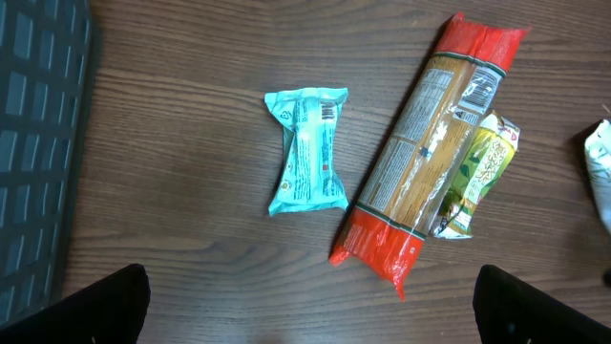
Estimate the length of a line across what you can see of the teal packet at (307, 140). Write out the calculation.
Physical size ≈ 12.4 cm
Edges: (306, 88), (310, 210)
Size in pixels = sqrt((310 - 306)^2 + (210 - 88)^2) = 122 px
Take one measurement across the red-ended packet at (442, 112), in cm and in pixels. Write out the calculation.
Physical size ≈ 26.5 cm
Edges: (372, 267), (483, 25)
Size in pixels = sqrt((483 - 372)^2 + (267 - 25)^2) = 266 px
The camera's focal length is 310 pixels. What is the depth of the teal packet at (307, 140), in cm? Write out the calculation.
Depth = focal length * physical size / size in pixels = 310 * 12.4 / 122 = 31.5 cm
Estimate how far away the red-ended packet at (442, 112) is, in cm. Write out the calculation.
Depth = focal length * physical size / size in pixels = 310 * 26.5 / 266 = 30.9 cm
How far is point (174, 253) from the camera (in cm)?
32.1
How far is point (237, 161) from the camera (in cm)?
32.7
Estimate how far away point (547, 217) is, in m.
0.372
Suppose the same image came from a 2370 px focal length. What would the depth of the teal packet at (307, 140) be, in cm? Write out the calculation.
Depth = focal length * physical size / size in pixels = 2370 * 12.4 / 122 = 240.9 cm
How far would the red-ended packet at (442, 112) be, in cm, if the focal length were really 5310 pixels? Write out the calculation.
Depth = focal length * physical size / size in pixels = 5310 * 26.5 / 266 = 529.0 cm
